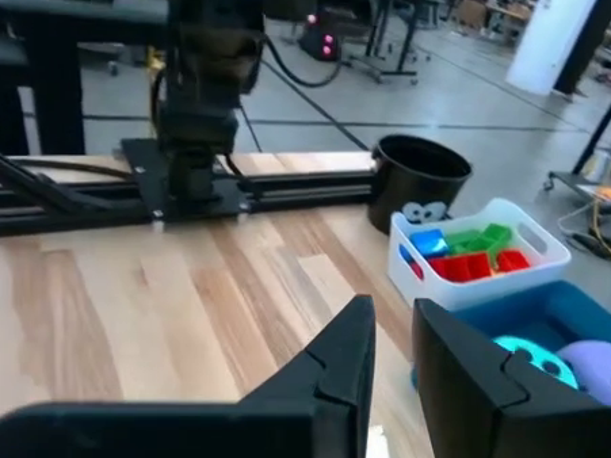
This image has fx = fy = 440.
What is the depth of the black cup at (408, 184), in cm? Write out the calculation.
True size ≈ 12.0 cm
Edge pixels: (374, 182), (458, 189)
Apparent size = √((458 − 374)² + (189 − 182)²) = 84 px
Depth = focal length × true size ÷ apparent size = 440 × 12.0 ÷ 84 = 62.9 cm
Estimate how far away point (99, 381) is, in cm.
36.0
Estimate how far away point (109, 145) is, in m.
2.385
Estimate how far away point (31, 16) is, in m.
0.685
